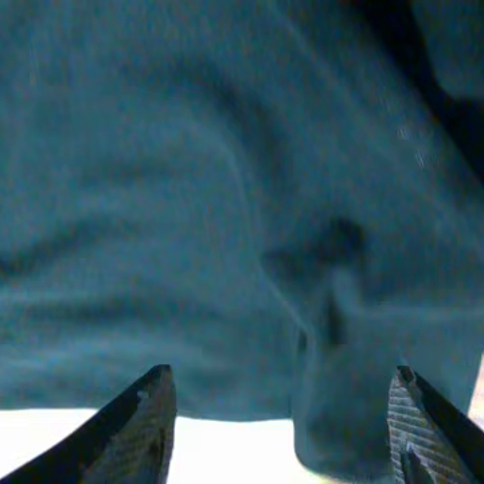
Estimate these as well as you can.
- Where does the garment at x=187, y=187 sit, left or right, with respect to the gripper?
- left
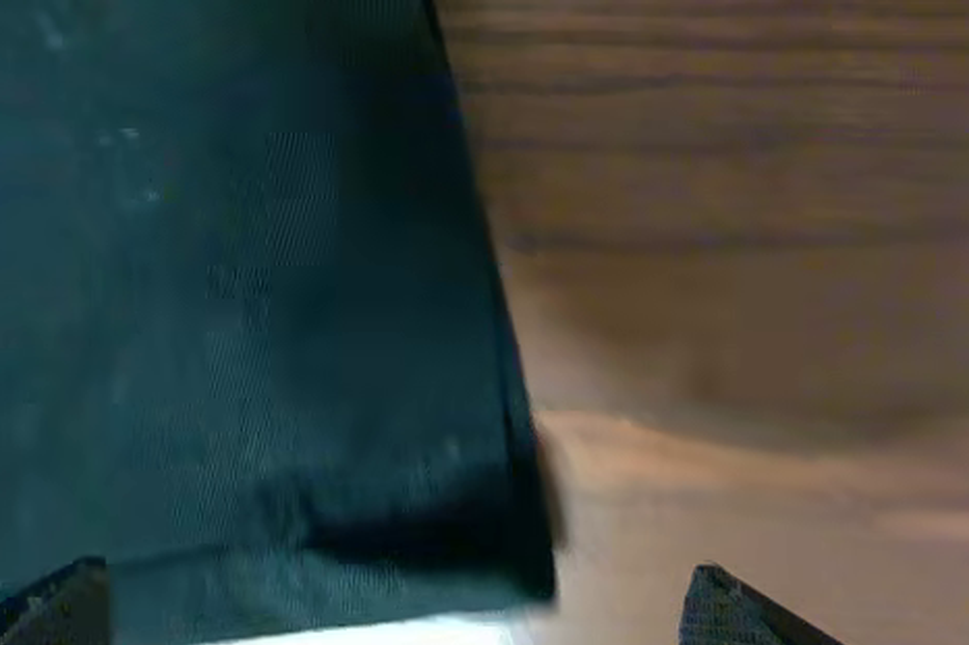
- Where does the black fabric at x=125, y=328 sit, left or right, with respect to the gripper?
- left
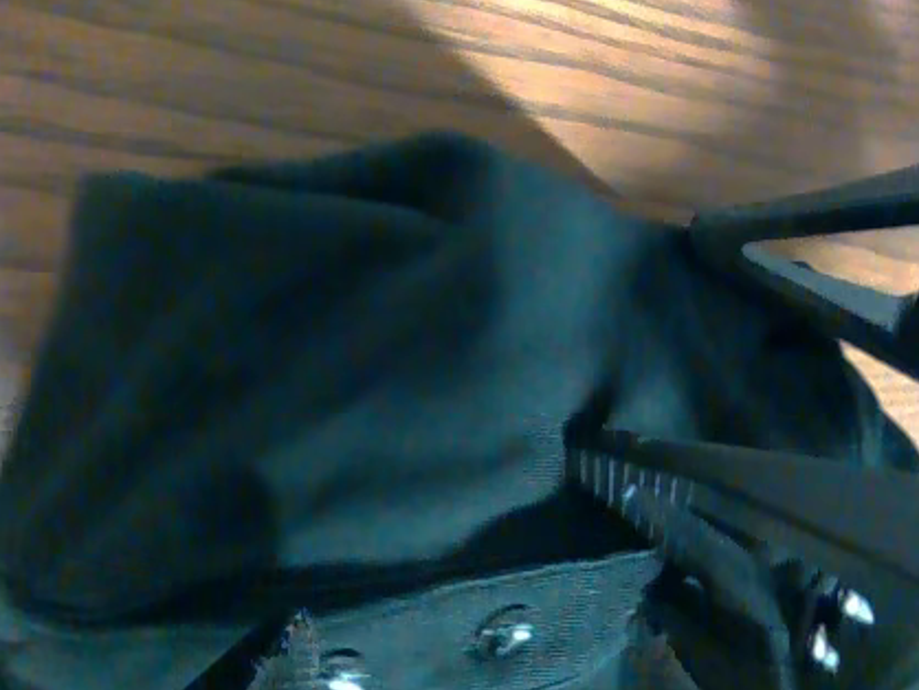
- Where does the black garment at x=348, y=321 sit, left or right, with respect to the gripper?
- left
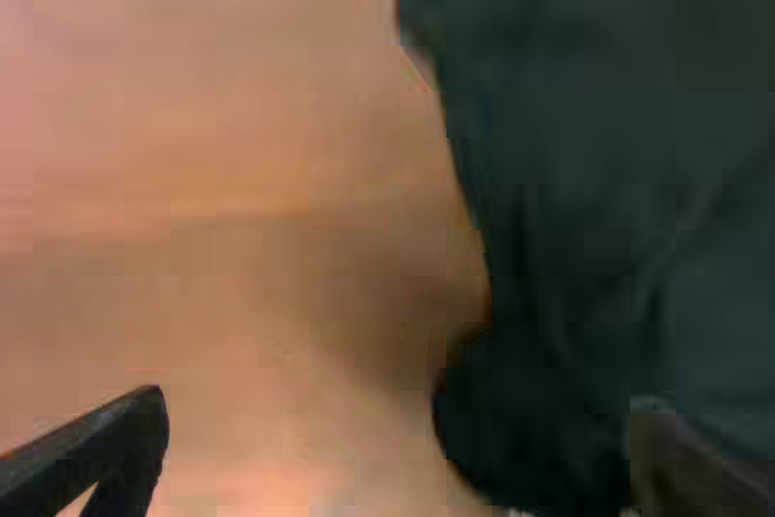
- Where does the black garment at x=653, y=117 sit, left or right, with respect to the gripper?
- right
